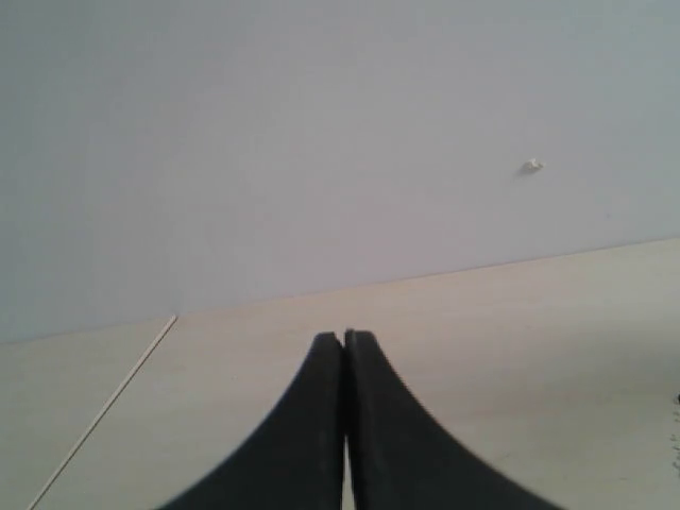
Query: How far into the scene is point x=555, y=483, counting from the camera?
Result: 36.2 centimetres
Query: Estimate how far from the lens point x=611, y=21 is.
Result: 55.9 centimetres
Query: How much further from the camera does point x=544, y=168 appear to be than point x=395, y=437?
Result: 56.0 centimetres
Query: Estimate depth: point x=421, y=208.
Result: 66.9 centimetres
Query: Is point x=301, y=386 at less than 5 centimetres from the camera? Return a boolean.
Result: false
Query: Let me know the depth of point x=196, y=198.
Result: 68.6 centimetres
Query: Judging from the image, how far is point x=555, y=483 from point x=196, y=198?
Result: 51.4 centimetres
